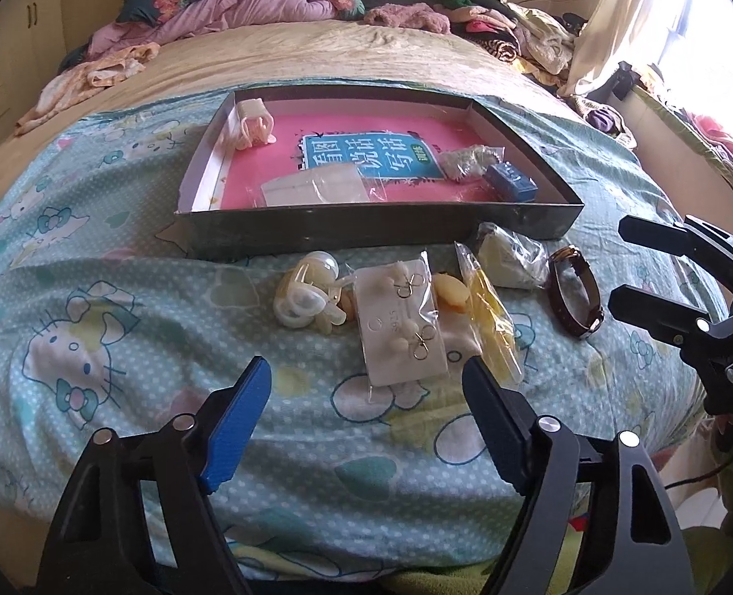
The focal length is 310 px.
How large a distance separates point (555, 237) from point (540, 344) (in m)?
0.114

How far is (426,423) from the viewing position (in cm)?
14.3

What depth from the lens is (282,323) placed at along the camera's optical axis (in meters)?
0.159

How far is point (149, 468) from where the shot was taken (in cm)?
5.6

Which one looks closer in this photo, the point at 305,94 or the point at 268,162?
the point at 268,162

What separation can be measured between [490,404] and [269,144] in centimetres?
27.7

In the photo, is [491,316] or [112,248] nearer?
[491,316]

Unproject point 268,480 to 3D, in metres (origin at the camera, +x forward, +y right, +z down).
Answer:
(0.117, -0.044, 0.084)

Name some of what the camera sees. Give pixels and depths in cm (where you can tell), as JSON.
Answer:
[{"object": "pale hair clip", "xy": [306, 295], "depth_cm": 14.0}, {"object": "earring card", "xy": [399, 323], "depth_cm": 15.4}, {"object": "bed sheet", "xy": [117, 265], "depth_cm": 14.9}, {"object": "watch", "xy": [578, 291], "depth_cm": 21.2}, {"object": "box", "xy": [380, 226], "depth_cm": 18.0}, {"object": "clear pouch", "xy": [510, 258]}]

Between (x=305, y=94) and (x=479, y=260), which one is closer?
(x=479, y=260)

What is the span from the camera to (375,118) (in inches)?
12.28

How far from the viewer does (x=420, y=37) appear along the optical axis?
2.809 ft

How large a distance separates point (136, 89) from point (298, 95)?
1.491 ft

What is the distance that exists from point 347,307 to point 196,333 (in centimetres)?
8.3

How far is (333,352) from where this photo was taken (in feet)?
0.519

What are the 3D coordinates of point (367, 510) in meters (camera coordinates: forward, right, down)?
(0.116, 0.001, 0.098)

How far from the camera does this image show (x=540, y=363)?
0.558ft

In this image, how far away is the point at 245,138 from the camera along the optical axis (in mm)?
223
